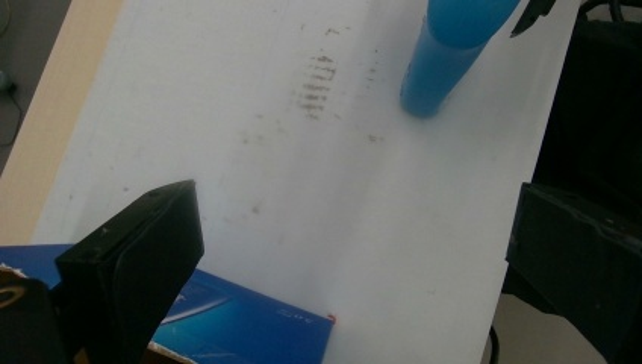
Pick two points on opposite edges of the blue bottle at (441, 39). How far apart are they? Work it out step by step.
Real size ≈ 4.4 cm
Opposite edges: (423, 26), (473, 63)
Apparent size = √((473 - 423)² + (63 - 26)²) = 62 px
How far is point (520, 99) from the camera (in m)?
0.334
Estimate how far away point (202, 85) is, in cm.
37.5
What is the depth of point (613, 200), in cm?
39.2
